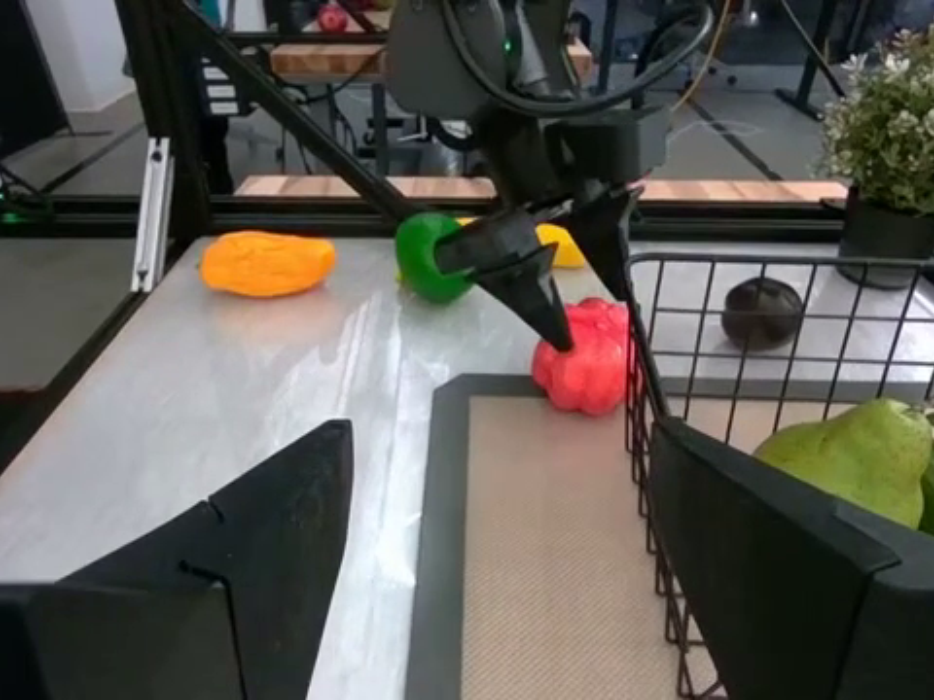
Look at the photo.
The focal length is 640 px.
How much does the wrist need to advance for the fingertips to be even with the green pear in centimetres?
16.4 cm
How far forward along the tool axis does the dark round fruit near (777, 304) sit relative to the gripper's fingertips in centimetres?
35.1 cm
Is the dark round fruit near (777, 304) on the left or right of the gripper as seen in the photo?
right
What's the left-right separation from the fingertips to the green pear in centimetres?
18.0 cm right
